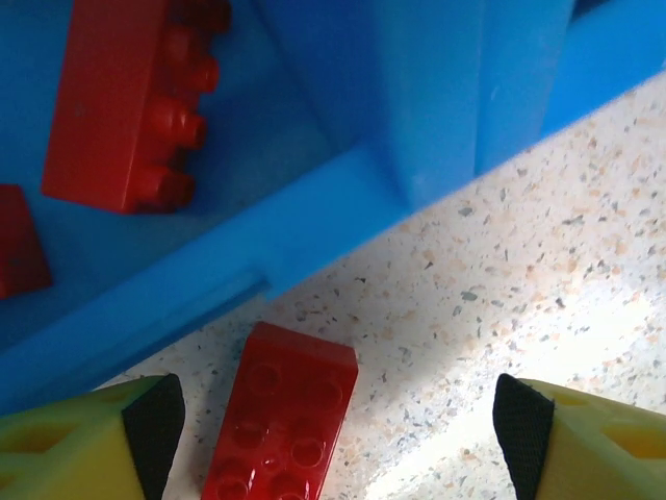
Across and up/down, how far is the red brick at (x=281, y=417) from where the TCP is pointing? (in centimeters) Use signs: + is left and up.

1.5, -1.7

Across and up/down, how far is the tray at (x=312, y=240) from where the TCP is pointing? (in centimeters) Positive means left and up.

0.5, 4.0

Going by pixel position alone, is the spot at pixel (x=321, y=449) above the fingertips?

no

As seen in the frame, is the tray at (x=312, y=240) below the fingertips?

no

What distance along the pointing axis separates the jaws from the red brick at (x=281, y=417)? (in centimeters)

0.9

